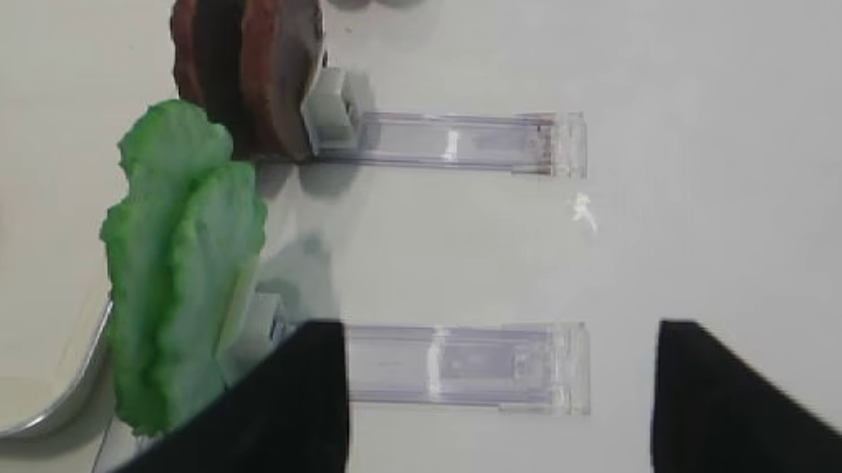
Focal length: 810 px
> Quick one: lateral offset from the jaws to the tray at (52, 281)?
Left 8.1in
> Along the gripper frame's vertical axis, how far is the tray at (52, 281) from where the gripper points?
Down 4.0in
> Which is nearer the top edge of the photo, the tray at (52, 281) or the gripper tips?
The tray at (52, 281)
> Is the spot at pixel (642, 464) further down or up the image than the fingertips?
Down
